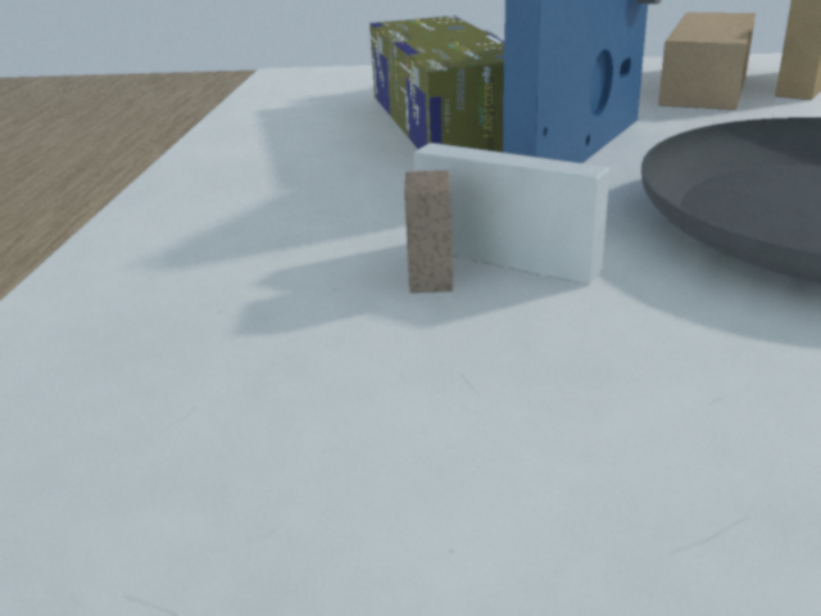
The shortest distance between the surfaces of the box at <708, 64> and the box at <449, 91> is 5 inches.
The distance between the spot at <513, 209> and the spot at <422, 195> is 2 inches.
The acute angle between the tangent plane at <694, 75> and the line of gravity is 0°.
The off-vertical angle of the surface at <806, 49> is 0°.
